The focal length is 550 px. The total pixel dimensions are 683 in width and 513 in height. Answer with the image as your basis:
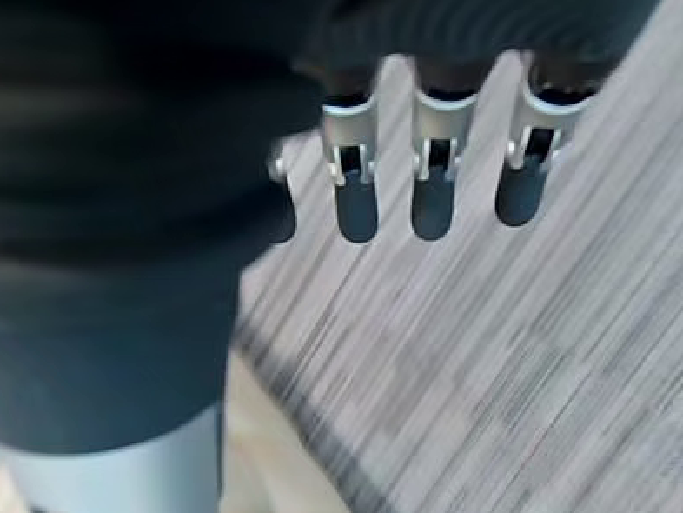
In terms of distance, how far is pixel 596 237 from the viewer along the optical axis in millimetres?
736

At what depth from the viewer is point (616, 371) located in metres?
0.65

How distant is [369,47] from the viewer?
0.250 feet

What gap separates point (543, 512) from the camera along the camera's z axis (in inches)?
24.95

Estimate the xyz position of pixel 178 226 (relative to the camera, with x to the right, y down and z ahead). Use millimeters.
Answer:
(-15, -3, 52)

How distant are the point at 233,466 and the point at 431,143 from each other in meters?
0.64

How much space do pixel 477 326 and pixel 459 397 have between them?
10.9 cm

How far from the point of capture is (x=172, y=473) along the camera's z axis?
2.45 inches

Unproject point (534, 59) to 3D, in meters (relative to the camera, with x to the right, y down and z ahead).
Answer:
(0.033, -0.033, 0.102)

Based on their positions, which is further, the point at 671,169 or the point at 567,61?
the point at 671,169

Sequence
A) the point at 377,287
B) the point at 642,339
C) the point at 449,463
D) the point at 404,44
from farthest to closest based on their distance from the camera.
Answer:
the point at 377,287 > the point at 449,463 > the point at 642,339 > the point at 404,44

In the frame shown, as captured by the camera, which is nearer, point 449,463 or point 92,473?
point 92,473

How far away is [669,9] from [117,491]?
3.100 ft

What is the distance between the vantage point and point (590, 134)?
0.81 metres

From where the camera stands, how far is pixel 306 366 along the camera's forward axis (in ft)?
3.48

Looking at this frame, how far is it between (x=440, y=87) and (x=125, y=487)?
0.334ft

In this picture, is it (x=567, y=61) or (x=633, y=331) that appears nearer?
(x=567, y=61)

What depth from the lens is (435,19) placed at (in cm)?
7.2

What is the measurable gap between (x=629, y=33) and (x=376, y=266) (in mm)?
947

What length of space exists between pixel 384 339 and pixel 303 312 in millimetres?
256

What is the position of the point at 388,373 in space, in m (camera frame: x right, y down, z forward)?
(0.079, 0.195, 0.899)

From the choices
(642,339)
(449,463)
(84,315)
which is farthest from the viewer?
(449,463)

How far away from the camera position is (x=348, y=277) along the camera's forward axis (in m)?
1.07
